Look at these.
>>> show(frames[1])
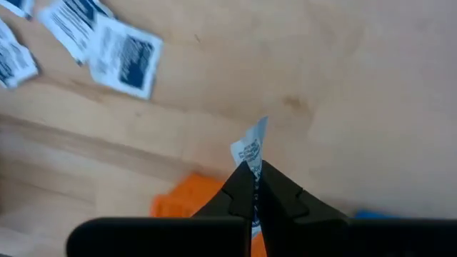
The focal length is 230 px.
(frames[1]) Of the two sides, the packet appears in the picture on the left.
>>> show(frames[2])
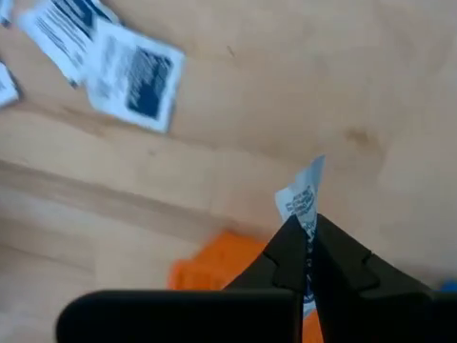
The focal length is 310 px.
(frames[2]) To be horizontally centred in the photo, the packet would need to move right.
